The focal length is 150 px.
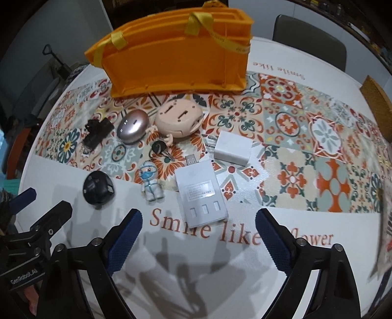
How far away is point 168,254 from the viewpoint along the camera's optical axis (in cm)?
16.8

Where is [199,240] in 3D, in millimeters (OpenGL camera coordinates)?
(1, -88, -172)

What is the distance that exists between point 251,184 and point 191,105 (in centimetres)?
13.9

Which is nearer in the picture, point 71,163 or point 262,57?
point 71,163

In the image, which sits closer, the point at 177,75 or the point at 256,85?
the point at 177,75

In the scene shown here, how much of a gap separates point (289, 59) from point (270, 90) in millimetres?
227

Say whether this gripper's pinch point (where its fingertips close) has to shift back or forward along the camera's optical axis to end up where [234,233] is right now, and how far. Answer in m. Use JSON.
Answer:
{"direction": "forward", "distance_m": 0.042}

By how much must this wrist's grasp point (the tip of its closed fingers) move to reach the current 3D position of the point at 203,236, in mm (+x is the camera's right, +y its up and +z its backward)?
(6, -46, -44)

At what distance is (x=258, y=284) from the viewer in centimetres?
14.1

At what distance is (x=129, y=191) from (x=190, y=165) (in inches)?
3.93

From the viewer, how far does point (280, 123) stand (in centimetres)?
22.2

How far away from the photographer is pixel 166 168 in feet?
0.690

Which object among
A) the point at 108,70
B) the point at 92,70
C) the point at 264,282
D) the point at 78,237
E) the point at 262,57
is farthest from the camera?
the point at 92,70

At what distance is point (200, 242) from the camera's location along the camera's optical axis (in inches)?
6.73

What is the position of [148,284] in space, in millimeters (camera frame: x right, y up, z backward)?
(-68, -157, -153)

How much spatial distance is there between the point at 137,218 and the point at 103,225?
14.0 cm

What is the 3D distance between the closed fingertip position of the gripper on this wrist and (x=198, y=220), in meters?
0.042

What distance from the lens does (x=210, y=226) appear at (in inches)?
6.96

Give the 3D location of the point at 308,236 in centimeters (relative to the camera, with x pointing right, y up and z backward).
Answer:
(15.4, -9.5, -15.3)

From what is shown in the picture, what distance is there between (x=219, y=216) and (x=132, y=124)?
0.601ft

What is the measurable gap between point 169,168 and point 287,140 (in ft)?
0.619

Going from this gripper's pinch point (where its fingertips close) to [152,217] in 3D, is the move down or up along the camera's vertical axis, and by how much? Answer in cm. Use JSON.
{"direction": "down", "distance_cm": 2.8}

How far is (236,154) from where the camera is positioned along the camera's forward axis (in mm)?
185

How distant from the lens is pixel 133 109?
0.265 meters

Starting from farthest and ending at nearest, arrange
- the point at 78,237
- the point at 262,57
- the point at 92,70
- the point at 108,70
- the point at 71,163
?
1. the point at 92,70
2. the point at 262,57
3. the point at 71,163
4. the point at 108,70
5. the point at 78,237

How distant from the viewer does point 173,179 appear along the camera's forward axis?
0.204m

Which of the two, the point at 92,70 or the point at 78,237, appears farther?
the point at 92,70
